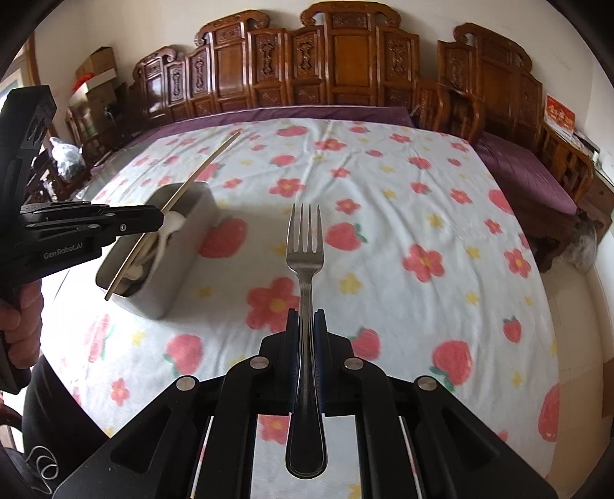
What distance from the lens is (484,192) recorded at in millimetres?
347

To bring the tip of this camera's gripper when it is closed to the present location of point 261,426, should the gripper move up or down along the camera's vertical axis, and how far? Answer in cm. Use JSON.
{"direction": "down", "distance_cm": 11.2}

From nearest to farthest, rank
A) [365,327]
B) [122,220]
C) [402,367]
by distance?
[122,220] < [402,367] < [365,327]

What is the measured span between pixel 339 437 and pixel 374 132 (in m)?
0.602

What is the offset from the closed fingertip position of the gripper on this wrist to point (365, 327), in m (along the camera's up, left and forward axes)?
(-0.031, -0.058, 0.093)

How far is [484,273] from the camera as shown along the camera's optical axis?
24.2 cm

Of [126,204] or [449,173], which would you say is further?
[126,204]

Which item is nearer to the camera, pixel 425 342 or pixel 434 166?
pixel 425 342

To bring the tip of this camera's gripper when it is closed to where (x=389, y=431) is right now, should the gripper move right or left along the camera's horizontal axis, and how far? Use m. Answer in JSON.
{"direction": "right", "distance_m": 0.021}

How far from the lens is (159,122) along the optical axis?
4.308 feet

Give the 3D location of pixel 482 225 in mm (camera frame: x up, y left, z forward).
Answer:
(54, -279, 294)

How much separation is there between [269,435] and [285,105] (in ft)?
4.565

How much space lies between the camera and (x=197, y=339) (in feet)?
0.742

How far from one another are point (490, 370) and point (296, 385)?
0.229 m

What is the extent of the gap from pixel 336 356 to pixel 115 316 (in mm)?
326

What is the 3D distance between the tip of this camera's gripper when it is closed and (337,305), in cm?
11.7

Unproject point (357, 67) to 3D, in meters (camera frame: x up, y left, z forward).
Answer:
(0.969, -0.261, 0.883)

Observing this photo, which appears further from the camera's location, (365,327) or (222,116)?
(222,116)

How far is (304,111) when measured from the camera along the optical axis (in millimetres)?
968

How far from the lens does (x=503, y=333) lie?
0.190 metres

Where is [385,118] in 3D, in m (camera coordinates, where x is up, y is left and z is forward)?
(0.617, -0.350, 0.859)

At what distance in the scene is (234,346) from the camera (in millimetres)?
221

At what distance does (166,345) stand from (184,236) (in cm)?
13.6

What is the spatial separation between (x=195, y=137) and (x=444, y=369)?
0.826 meters

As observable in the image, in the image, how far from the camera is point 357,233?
0.301m

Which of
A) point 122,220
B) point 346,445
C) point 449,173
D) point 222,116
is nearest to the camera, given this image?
point 122,220

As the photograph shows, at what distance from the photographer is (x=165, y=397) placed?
0.185 ft
